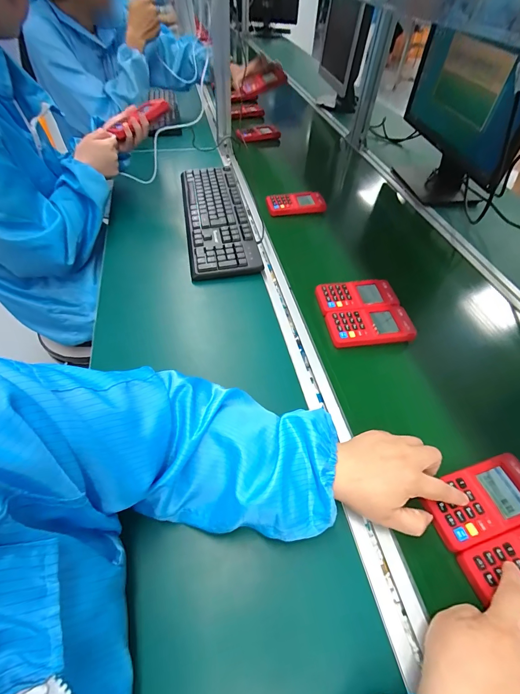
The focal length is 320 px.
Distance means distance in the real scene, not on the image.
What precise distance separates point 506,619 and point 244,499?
0.237 meters

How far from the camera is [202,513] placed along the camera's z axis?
0.342 meters

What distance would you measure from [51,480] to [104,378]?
11.0cm

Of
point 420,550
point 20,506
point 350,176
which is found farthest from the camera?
point 350,176

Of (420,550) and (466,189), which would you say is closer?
(420,550)

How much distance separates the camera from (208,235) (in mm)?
681

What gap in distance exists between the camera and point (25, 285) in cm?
72.3

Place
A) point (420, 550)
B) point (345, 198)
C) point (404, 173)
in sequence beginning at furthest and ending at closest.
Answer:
point (345, 198) → point (404, 173) → point (420, 550)

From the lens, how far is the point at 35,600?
17.7 cm

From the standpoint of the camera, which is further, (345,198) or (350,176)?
(345,198)

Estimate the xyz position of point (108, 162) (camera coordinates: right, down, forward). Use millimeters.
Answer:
(-333, -404, 711)

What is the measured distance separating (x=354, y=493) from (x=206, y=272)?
0.450 meters

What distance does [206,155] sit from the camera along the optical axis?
3.342ft

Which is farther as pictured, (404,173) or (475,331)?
(475,331)

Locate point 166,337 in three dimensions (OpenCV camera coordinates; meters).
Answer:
(-0.183, -0.019, 0.634)

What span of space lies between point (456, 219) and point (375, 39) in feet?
2.011

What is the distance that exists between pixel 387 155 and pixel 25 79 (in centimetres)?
104.9

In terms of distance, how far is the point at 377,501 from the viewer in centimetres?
32.7

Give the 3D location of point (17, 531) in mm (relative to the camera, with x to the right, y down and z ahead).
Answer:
(-135, 103, 181)

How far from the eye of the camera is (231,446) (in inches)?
12.91

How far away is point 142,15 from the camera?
85.6cm

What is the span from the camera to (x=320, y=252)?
174.5cm

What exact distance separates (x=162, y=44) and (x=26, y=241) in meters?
1.007
